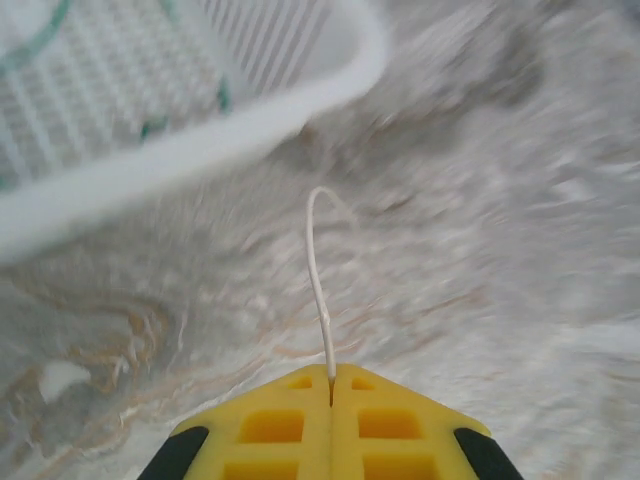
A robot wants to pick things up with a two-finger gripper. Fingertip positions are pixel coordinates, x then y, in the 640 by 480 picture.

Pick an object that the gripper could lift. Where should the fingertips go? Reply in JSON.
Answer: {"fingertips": [[321, 356], [328, 302]]}

